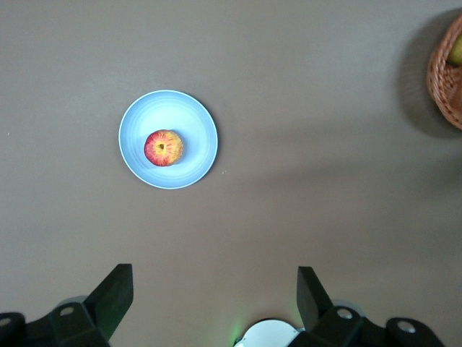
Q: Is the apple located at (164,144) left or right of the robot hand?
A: left
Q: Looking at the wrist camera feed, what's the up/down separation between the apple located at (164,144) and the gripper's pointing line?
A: up by 89 mm
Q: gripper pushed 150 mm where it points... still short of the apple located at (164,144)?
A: yep
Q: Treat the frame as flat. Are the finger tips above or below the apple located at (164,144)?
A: below
